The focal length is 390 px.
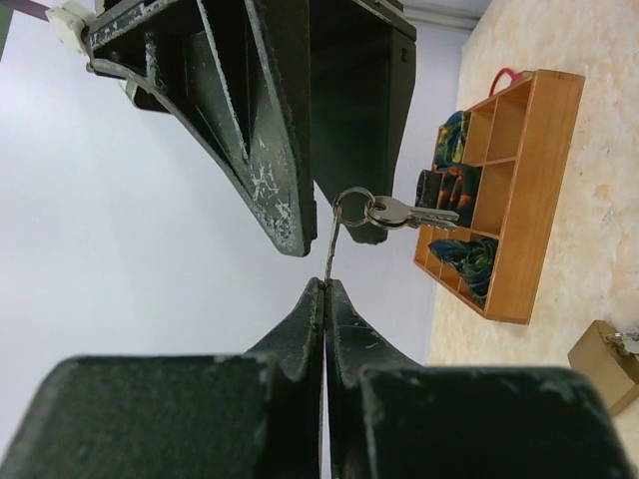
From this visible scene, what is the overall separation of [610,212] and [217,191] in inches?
24.54

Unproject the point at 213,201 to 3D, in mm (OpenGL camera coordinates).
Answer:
(-214, 75, -749)

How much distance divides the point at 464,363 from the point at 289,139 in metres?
0.565

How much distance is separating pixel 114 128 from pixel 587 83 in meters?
0.769

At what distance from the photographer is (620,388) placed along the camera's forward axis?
267 millimetres

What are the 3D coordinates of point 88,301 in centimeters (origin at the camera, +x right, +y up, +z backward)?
(-43.8, -11.4, -71.6)

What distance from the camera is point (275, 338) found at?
0.090 metres

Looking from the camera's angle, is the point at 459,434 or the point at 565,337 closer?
the point at 459,434

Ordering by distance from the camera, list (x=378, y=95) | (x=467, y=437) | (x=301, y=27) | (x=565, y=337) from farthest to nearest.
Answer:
1. (x=565, y=337)
2. (x=378, y=95)
3. (x=301, y=27)
4. (x=467, y=437)

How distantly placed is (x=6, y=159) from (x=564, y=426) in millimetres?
954

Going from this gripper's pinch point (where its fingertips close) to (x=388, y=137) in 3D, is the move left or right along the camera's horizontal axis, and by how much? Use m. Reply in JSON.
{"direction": "right", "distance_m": 0.022}

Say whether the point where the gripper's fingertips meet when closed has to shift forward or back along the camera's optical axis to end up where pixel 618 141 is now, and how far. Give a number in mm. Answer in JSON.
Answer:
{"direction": "forward", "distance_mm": 175}

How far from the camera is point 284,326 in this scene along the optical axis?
9.8 centimetres

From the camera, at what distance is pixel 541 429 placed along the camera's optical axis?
0.030 meters

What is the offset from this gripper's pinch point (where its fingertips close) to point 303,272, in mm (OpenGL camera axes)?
(-42, -43, -595)

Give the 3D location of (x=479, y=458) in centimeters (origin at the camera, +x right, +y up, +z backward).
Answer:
(1.2, -1.6, -2.9)

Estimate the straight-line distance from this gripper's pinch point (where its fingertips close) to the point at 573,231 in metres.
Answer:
0.319

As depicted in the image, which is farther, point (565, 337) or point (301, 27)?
point (565, 337)

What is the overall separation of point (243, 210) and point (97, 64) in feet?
1.965

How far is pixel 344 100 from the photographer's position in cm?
15.1

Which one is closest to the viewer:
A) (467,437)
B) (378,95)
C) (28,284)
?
(467,437)

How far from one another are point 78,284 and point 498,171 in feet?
2.404

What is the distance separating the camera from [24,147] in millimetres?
737

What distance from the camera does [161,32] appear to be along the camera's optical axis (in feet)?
0.436

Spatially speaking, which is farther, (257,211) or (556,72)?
(556,72)

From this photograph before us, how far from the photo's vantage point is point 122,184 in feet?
2.435

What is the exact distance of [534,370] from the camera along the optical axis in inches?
1.31
